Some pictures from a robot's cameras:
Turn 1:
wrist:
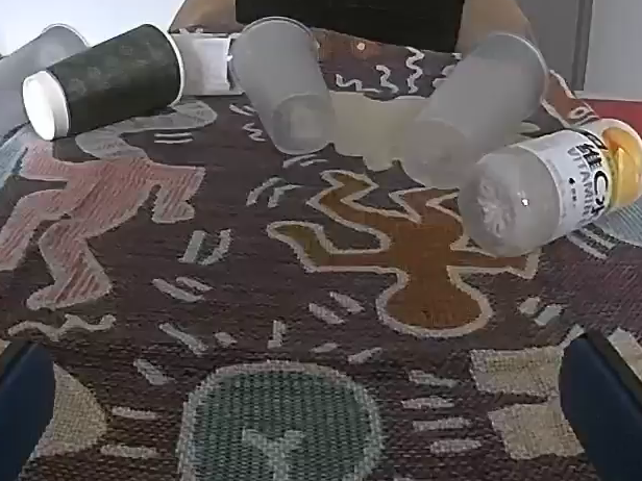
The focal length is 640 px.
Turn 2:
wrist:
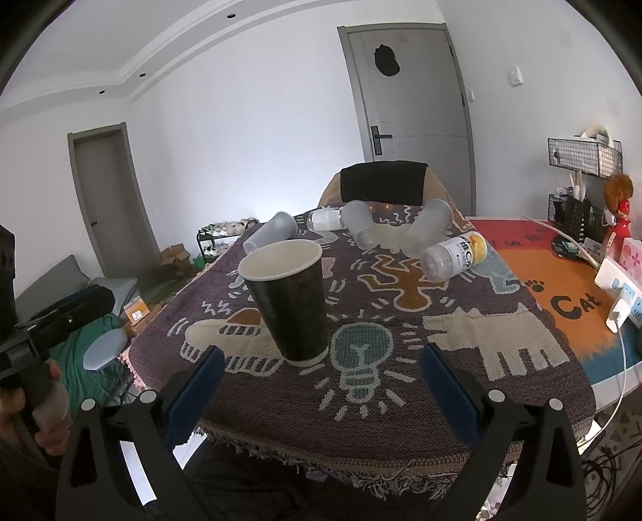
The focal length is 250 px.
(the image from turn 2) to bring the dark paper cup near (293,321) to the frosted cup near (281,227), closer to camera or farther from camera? farther
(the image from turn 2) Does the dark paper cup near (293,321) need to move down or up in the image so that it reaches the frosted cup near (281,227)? up
